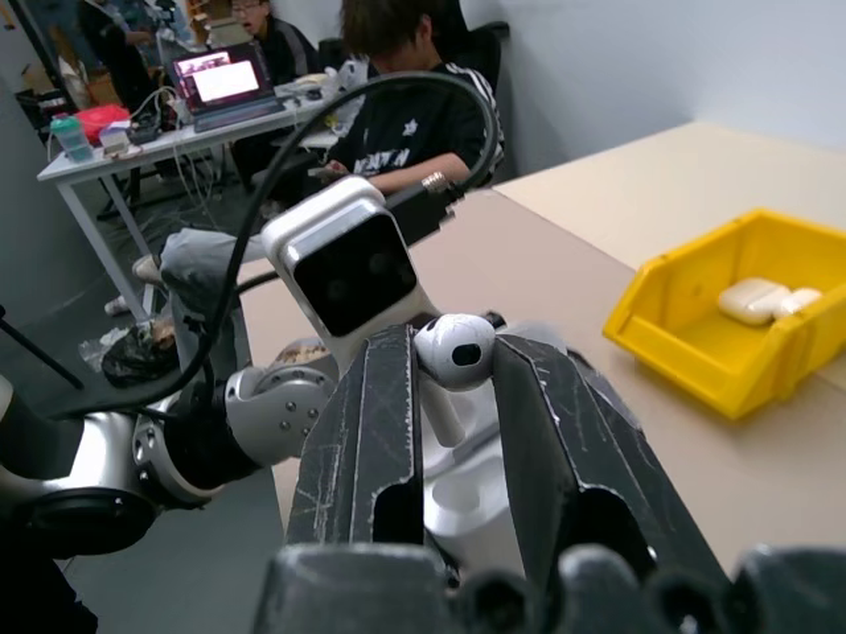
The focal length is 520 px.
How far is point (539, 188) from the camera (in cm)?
74.7
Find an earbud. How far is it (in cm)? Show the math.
Location: (454, 346)
Opposite edges: (454, 315), (454, 390)
Size in pixels = 390 − 315 = 75 px
Actual size ≈ 1.4 cm
Distance from the camera = focal length × actual size / size in pixels = 520 × 1.4 / 75 = 9.7 cm
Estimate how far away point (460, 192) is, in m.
0.21
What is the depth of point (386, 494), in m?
0.06
